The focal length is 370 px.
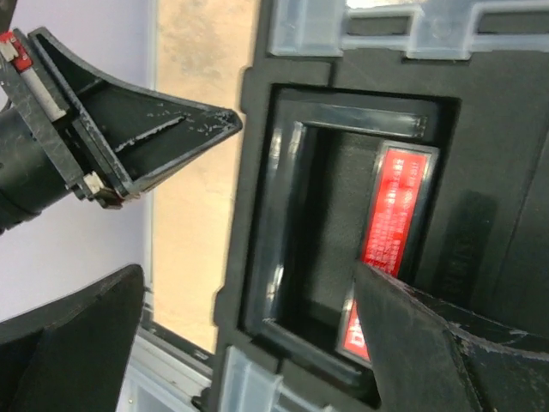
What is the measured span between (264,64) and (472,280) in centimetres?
12.4

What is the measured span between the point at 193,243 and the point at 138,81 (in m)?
0.267

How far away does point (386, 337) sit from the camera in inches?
4.51

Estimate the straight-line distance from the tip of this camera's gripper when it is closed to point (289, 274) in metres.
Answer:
0.041

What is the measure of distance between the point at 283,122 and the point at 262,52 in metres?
0.034

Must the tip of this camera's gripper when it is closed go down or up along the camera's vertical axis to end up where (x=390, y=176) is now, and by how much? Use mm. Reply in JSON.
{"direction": "up", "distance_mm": 40}

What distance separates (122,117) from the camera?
8.15 inches

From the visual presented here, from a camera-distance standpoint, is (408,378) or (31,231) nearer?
(408,378)

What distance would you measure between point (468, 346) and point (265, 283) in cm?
12.2

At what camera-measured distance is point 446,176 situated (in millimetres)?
134

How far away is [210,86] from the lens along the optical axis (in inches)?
18.40

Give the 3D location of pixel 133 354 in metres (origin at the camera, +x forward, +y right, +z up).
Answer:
(0.629, -0.247, -0.258)

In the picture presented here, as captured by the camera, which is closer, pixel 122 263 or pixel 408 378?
pixel 408 378

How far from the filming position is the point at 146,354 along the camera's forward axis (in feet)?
1.972

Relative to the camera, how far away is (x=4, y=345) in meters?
0.064

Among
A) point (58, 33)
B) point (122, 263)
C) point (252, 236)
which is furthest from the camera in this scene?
point (122, 263)

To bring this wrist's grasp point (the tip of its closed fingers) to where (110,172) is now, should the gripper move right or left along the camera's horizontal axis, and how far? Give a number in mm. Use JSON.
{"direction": "left", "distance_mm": 76}

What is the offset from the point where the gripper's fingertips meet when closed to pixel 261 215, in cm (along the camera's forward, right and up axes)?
(3.6, 0.4, 2.3)

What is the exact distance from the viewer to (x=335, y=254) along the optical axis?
171 millimetres

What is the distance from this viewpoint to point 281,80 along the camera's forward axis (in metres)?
0.168

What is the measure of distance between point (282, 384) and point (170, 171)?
0.131m

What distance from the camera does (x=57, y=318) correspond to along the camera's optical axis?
0.084 m

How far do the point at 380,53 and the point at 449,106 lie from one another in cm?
3.2

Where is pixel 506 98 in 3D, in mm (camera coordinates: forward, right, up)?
(122, 73, 34)

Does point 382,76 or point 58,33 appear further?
point 58,33

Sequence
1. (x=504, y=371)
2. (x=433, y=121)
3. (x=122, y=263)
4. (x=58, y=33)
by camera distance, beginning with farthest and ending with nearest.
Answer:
(x=122, y=263) → (x=58, y=33) → (x=433, y=121) → (x=504, y=371)

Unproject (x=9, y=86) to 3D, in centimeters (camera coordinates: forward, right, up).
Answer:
(18.2, -13.6, 6.1)
